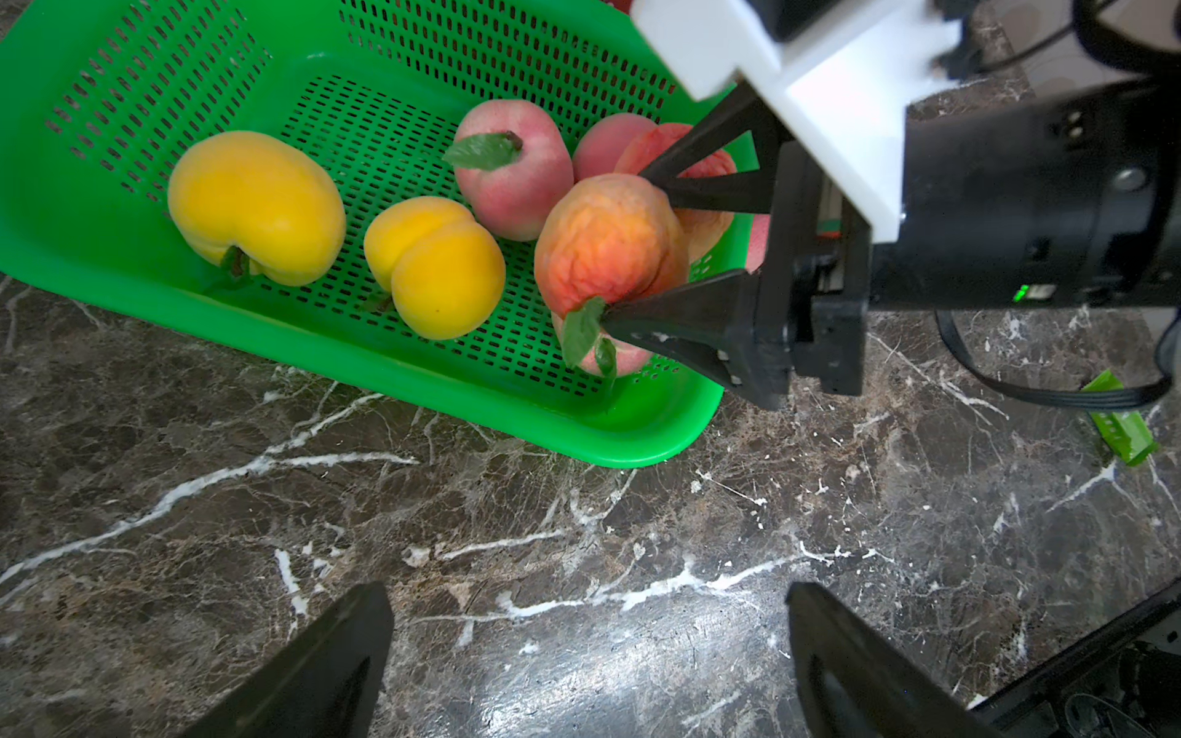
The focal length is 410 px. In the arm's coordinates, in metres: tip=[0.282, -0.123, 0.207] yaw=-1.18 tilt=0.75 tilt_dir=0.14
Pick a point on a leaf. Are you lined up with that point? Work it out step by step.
Leaf: pixel (484, 152)
Going straight down, the gripper lands at: (522, 522)
Gap right in the image ≈ -0.034 m
Gap up in the image ≈ 0.206 m
Image right, in the arm's axes = (cos(yaw), sin(yaw)) = (cos(-1.18), sin(-1.18)) = (0.381, -0.925)
Image up, in the arm's axes = (-sin(yaw), cos(yaw)) = (0.925, 0.381)
Move = gap right × image right + gap up × image up = -0.034 × (0.381, -0.925) + 0.206 × (0.925, 0.381) = (0.178, 0.110) m
New position = tip + move = (0.282, -0.123) + (0.178, 0.110) = (0.460, -0.013) m
Distance to move = √(0.178² + 0.110²) = 0.209 m
Lined up (within 0.02 m)? 0.209 ≥ 0.02, so no
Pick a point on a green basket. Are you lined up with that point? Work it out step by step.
Green basket: pixel (357, 357)
Going straight down, the gripper lands at: (522, 522)
Gap right in the image ≈ -0.085 m
Gap up in the image ≈ 0.078 m
Image right, in the arm's axes = (cos(yaw), sin(yaw)) = (cos(-1.18), sin(-1.18)) = (0.381, -0.925)
Image up, in the arm's axes = (-sin(yaw), cos(yaw)) = (0.925, 0.381)
Move = gap right × image right + gap up × image up = -0.085 × (0.381, -0.925) + 0.078 × (0.925, 0.381) = (0.040, 0.108) m
New position = tip + move = (0.282, -0.123) + (0.040, 0.108) = (0.322, -0.015) m
Distance to move = √(0.040² + 0.108²) = 0.115 m
Lined up (within 0.02 m)? 0.115 ≥ 0.02, so no
